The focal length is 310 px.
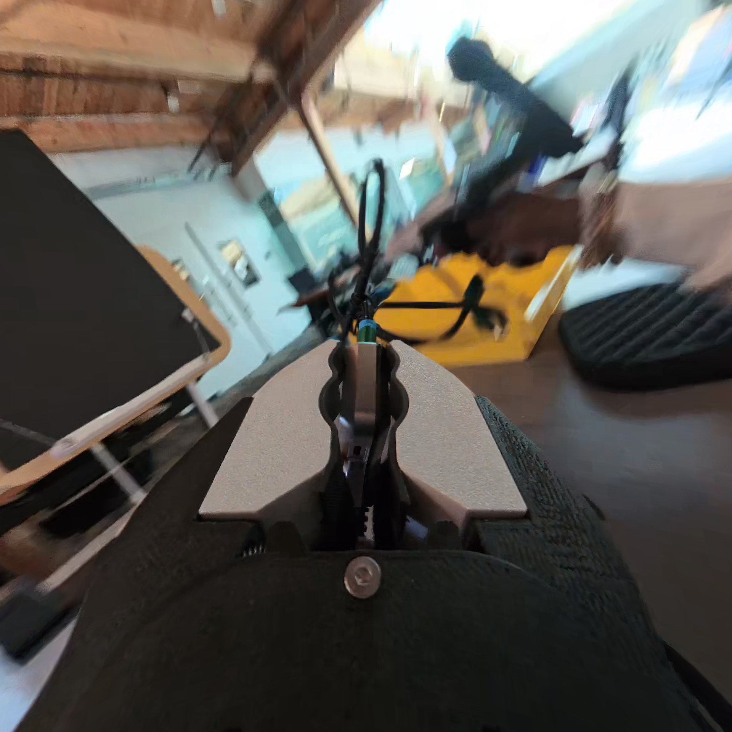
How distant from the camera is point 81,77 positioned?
2.953 metres

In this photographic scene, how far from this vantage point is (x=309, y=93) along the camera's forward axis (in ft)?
13.497

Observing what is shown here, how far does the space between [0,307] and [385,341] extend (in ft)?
1.552

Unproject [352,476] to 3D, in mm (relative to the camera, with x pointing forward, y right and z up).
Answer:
(119, -5, -43)

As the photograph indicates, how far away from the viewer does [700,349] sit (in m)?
0.224

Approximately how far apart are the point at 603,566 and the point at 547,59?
648.6cm

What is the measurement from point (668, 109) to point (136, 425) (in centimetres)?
601.6

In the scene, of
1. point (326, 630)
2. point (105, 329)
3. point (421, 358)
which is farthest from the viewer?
point (105, 329)

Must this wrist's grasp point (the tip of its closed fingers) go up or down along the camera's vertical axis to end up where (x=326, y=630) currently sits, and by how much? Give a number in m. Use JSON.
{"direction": "down", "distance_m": 0.047}

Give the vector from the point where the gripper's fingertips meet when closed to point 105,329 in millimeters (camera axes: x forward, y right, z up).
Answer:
(288, -366, 42)

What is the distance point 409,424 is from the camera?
83 millimetres

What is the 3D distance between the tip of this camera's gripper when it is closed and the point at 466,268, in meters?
0.435

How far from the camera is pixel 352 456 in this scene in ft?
0.381

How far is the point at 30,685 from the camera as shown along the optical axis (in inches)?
10.67

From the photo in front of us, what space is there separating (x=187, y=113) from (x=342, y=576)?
591.8cm

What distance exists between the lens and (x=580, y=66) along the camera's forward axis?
413.1 cm

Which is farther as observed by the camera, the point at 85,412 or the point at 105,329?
the point at 105,329

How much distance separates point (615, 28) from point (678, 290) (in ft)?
20.148

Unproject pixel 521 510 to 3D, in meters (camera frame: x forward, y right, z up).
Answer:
(0.063, 0.032, -0.030)

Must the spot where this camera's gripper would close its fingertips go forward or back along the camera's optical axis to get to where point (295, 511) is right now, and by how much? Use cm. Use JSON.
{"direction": "back", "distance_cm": 7.8}

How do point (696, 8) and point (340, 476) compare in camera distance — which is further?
point (696, 8)

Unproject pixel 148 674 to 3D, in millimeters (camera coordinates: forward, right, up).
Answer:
(40, -28, -40)

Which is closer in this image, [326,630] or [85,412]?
[326,630]

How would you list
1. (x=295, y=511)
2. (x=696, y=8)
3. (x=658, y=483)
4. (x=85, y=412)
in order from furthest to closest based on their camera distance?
(x=696, y=8) → (x=85, y=412) → (x=658, y=483) → (x=295, y=511)

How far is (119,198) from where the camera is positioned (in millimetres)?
4084

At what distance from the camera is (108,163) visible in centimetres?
392.7

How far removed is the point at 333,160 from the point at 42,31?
2.952m
